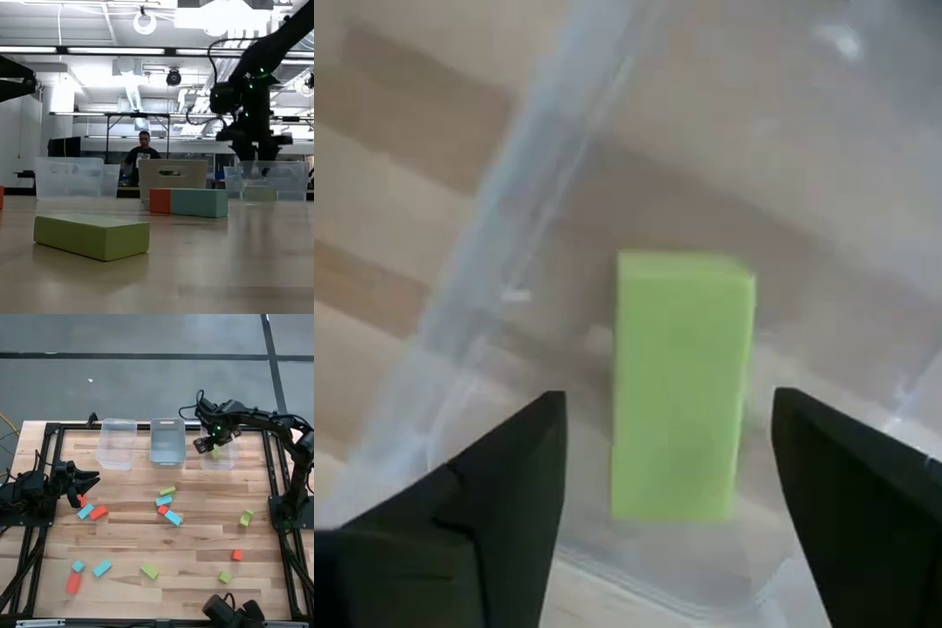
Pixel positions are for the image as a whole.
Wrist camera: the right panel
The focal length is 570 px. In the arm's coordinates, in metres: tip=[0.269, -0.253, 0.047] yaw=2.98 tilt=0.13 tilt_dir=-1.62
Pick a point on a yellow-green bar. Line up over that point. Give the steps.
Yellow-green bar: at (681, 384)
Where the gripper would land: (671, 379)
Offset right in the picture: about 0.002 m
Offset up in the picture: about -0.002 m
Picture right, in the arm's axes = (cos(yaw), sin(yaw)) = (cos(2.98), sin(2.98)) = (-0.987, 0.161)
Picture up, in the arm's axes = (-sin(yaw), cos(yaw)) = (-0.161, -0.987)
Move = offset right * picture right + offset up * picture up = 0.002 * (-0.987, 0.161) + (-0.002) * (-0.161, -0.987) = (-0.002, 0.002) m
Goal = tip + move = (0.269, -0.253) + (-0.002, 0.002) = (0.267, -0.251) m
Length of the move = sqrt((-0.002)^2 + 0.002^2) = 0.003 m
Lined up to begin with (within 0.02 m)? 0.003 < 0.02, so yes
